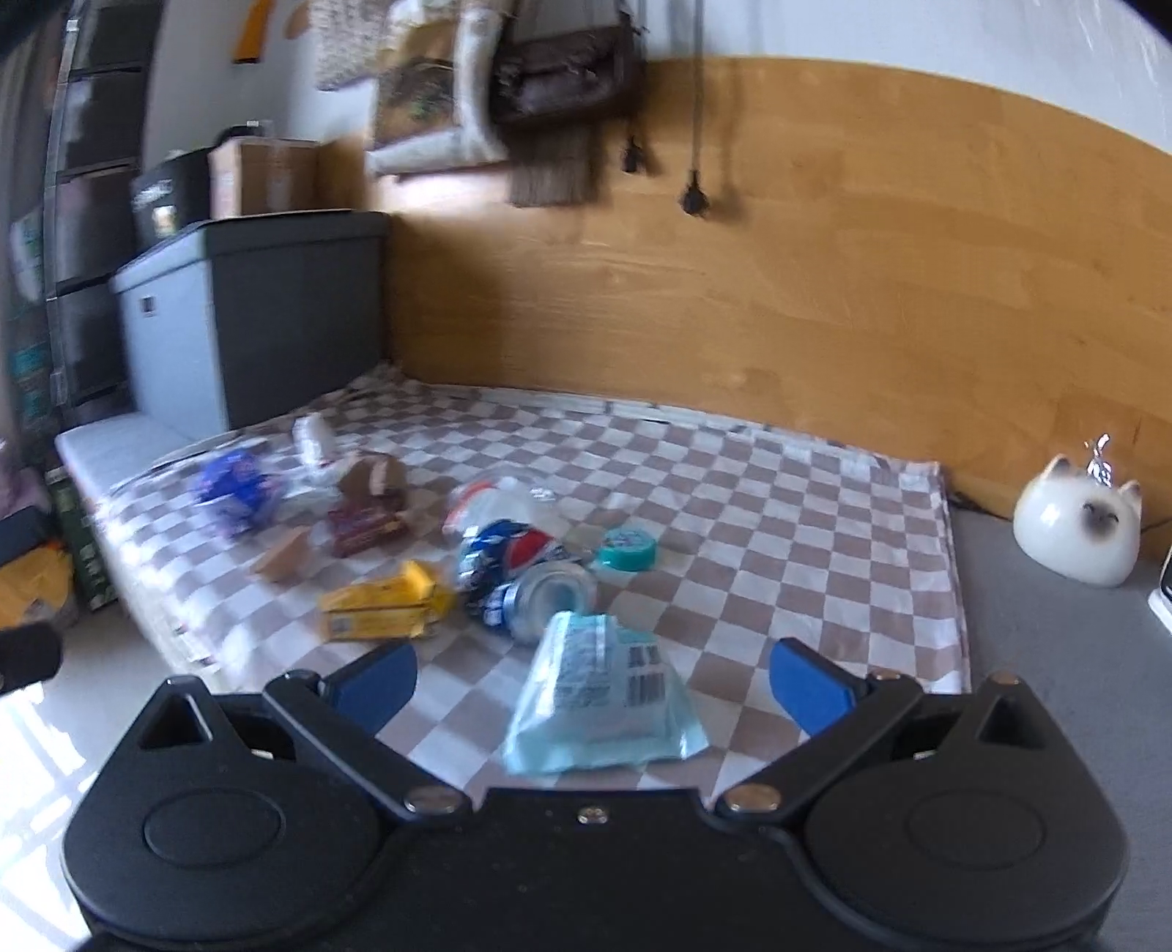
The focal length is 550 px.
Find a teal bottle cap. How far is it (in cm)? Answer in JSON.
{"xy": [628, 550], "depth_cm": 45.9}
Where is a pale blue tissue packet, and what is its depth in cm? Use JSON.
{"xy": [604, 698], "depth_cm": 28.0}
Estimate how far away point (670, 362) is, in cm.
72.8
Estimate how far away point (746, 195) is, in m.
0.585
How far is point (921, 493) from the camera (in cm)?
59.4
